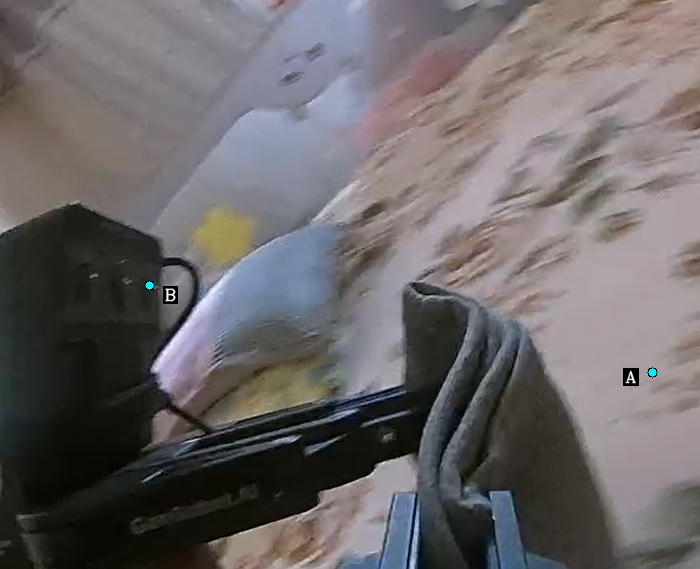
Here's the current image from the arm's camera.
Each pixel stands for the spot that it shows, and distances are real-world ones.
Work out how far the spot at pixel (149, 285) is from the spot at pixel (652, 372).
roughly 286 millimetres
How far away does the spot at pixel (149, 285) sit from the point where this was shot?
roughly 226 millimetres
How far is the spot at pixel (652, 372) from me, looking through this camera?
roughly 330 millimetres
